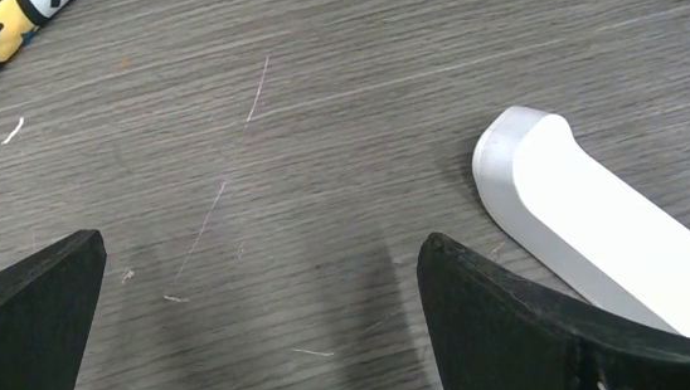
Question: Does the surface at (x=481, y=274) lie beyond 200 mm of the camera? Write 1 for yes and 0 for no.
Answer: 0

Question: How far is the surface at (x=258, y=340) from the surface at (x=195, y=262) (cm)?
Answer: 3.3 cm.

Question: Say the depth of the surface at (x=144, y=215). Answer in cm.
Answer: 18.1 cm.

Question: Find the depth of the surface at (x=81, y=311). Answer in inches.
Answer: 5.0 in.

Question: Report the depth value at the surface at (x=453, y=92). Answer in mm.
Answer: 206 mm.

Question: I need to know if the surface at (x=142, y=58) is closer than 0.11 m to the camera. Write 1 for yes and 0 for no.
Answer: 0

